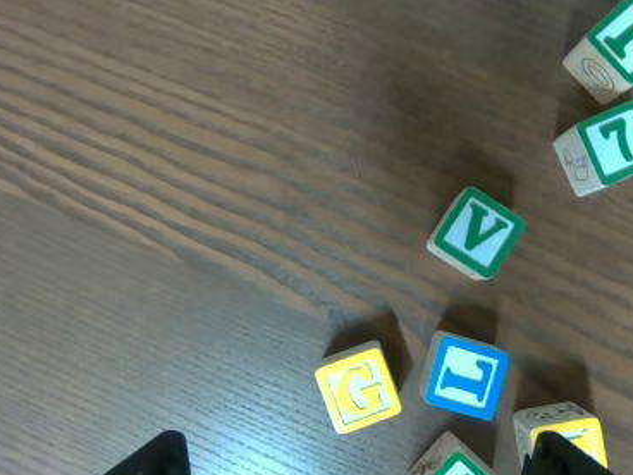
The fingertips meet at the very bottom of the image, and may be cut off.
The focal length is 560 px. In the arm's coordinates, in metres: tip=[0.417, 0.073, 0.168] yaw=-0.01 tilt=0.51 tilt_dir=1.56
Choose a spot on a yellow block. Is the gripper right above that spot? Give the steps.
Yellow block: pixel (358, 389)
Spot straight below the gripper: (350, 364)
Gap right in the image ≈ 0.003 m
Gap up in the image ≈ -0.011 m
Image right, in the arm's axes = (cos(yaw), sin(yaw)) = (cos(-0.01), sin(-0.01)) = (1.000, -0.010)
Image up, in the arm's axes = (-sin(yaw), cos(yaw)) = (0.010, 1.000)
Move = gap right × image right + gap up × image up = 0.003 × (1.000, -0.010) + (-0.011) × (0.010, 1.000) = (0.003, -0.011) m
Goal = tip + move = (0.417, 0.073) + (0.003, -0.011) = (0.420, 0.062) m
Distance to move = √(0.003² + (-0.011)²) = 0.011 m
Lined up (within 0.02 m)? 0.011 < 0.02, so yes
